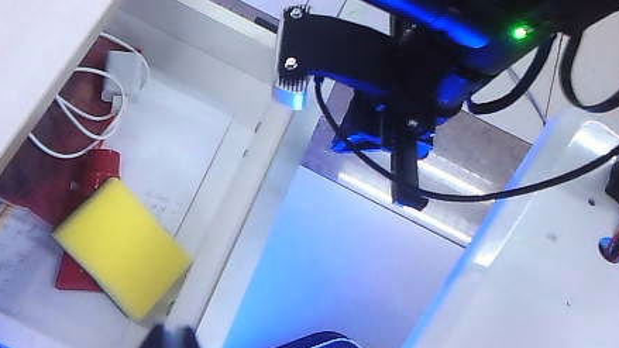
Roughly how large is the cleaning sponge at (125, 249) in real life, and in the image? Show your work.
Real span ≈ 10.4 cm
Endpoints: (83, 204), (166, 292)
Span in pixels = √((166 - 83)² + (292 - 204)²) = 121 px
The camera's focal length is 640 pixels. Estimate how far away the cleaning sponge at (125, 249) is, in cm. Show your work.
Depth = focal length · real span / span in pixels = 640 · 10.4 / 121 = 55.0 cm
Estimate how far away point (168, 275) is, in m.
0.55
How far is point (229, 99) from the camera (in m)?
0.68
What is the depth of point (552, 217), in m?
0.49
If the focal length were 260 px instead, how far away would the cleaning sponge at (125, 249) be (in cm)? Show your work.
Depth = focal length · real span / span in pixels = 260 · 10.4 / 121 = 22.3 cm
